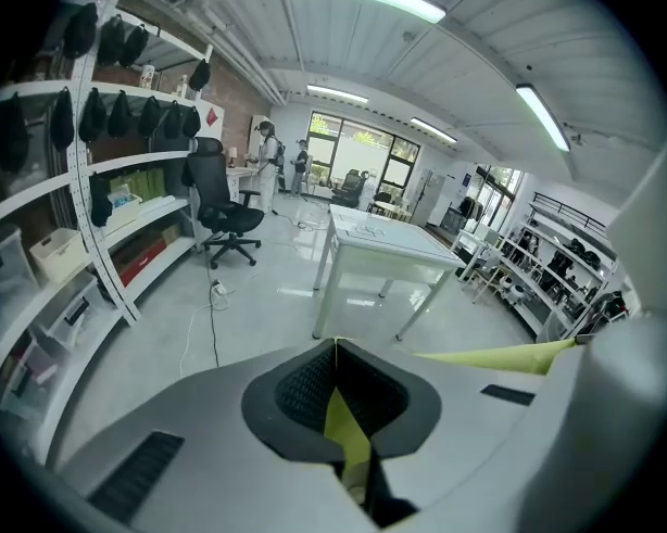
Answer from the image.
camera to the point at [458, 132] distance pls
The camera is 2.7 m from the point at [458, 132].
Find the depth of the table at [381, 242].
It's about 0.8 m away.
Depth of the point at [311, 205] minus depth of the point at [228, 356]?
Roughly 3.1 m farther from the camera.
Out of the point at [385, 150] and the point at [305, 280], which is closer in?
I'd say the point at [305, 280].
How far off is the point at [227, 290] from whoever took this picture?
About 1.2 m from the camera.
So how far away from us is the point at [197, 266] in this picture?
It's about 1.3 m away.
